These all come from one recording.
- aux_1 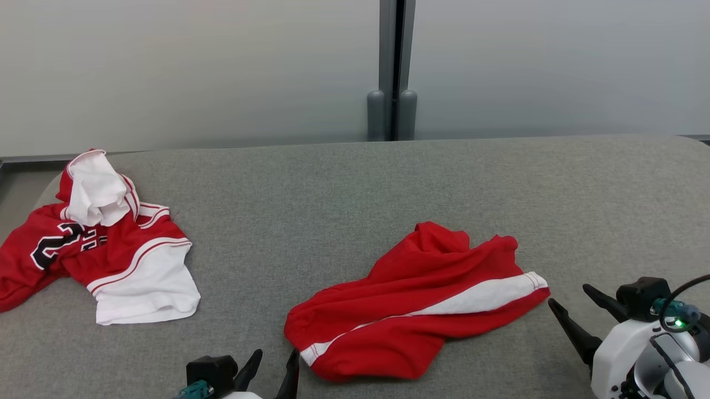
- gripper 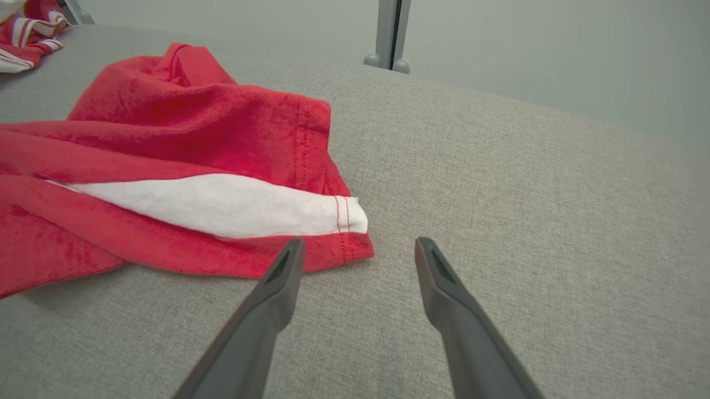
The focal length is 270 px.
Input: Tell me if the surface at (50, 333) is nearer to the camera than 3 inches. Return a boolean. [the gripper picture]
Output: False
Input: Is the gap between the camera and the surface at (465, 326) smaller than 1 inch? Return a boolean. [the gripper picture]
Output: False
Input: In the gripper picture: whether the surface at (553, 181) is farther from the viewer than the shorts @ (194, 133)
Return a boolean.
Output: True
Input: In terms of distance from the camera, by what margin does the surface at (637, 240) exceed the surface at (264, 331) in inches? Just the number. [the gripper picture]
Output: 5.0
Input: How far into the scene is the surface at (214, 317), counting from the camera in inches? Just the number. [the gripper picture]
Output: 5.9
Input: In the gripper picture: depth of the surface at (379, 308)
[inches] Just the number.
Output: 6.1
